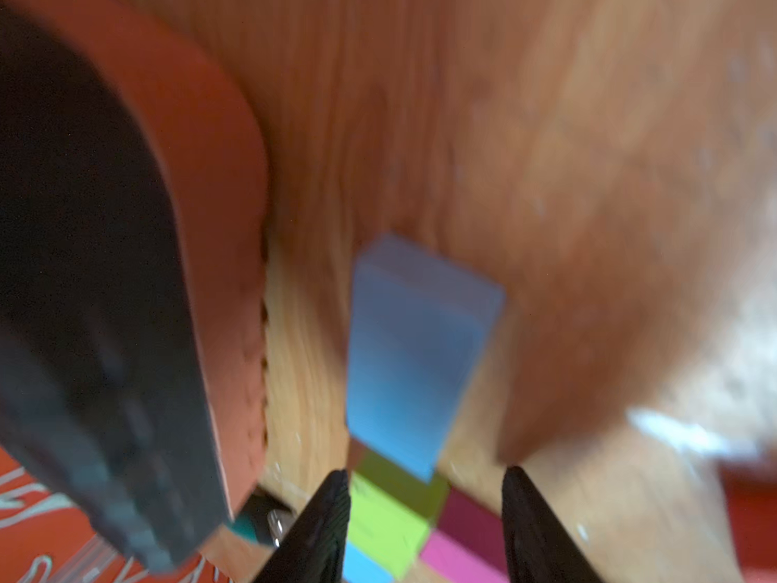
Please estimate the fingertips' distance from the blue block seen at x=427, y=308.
~5.5 cm
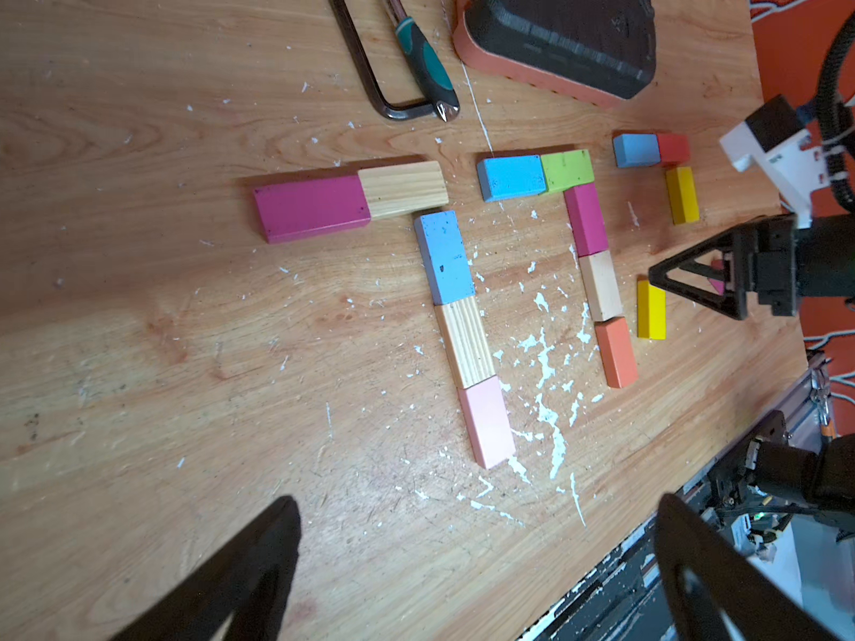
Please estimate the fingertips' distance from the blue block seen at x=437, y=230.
~19.2 cm
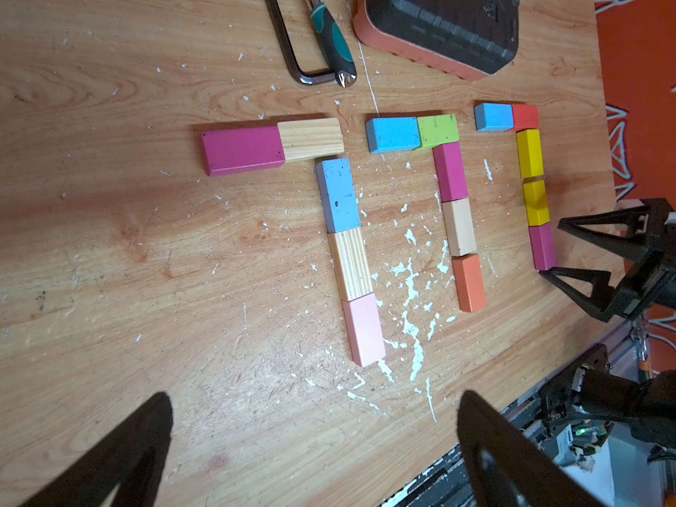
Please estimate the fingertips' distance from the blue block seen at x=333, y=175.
~19.2 cm
